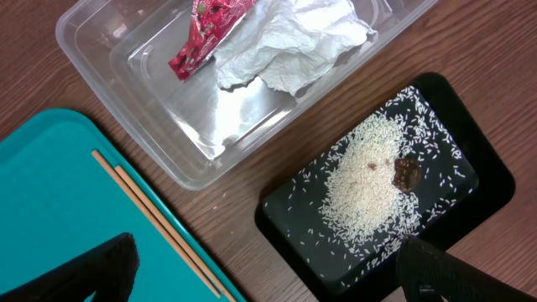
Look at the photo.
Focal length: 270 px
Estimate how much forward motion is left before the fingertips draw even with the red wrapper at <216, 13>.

About 246 mm, forward only.

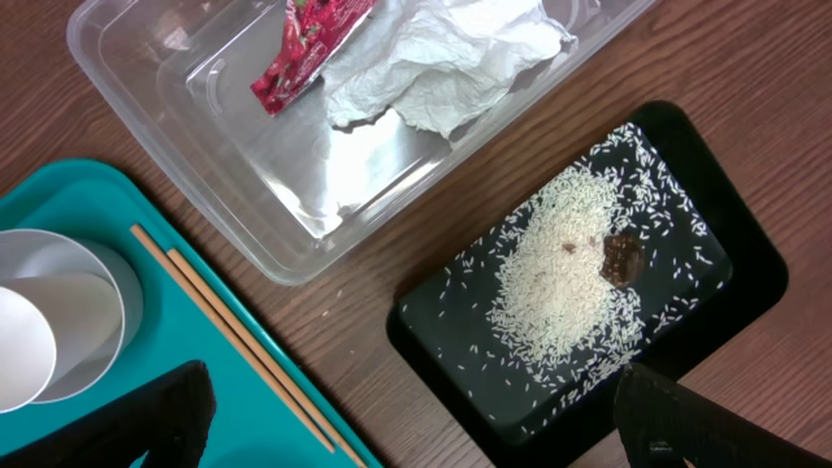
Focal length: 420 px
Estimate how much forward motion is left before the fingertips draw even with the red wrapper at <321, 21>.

About 242 mm, forward only.

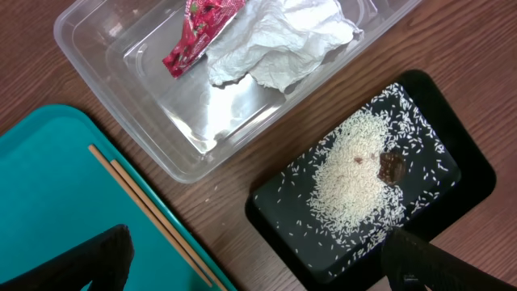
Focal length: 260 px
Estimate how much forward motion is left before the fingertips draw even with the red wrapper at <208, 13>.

About 247 mm, forward only.

